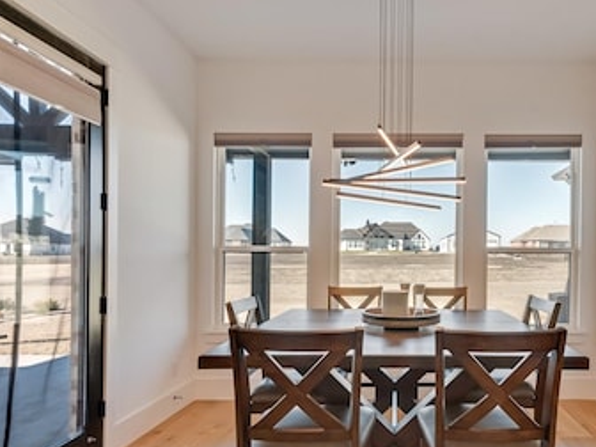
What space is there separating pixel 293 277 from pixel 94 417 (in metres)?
1.81

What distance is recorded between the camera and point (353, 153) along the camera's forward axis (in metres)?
4.21

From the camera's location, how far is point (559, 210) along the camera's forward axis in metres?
3.84

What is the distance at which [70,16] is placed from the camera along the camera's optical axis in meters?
2.90

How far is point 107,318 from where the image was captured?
3.12 metres

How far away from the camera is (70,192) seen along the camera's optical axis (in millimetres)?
2943

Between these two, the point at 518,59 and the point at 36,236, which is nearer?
the point at 36,236

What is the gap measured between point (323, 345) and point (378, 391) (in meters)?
0.95

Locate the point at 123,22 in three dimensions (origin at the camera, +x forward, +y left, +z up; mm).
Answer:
(3394, 1017, 1218)

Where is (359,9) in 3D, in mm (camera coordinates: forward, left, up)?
(3307, -435, 1396)

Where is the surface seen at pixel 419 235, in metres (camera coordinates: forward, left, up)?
(4.12, -1.08, -0.11)

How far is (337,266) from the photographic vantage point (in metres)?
4.17

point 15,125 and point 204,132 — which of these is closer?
point 15,125

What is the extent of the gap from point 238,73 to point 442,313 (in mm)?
2718

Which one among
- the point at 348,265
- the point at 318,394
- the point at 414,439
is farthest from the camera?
the point at 348,265

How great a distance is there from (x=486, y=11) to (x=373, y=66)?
115cm

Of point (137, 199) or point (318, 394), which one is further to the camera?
point (137, 199)

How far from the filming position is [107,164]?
10.5ft

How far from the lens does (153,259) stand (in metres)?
3.68

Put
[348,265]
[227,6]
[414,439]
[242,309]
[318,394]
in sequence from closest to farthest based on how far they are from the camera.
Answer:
[414,439] → [318,394] → [242,309] → [227,6] → [348,265]

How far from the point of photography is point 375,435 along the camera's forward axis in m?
1.92

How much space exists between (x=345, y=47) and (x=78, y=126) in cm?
195

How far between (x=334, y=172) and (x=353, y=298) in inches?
42.5
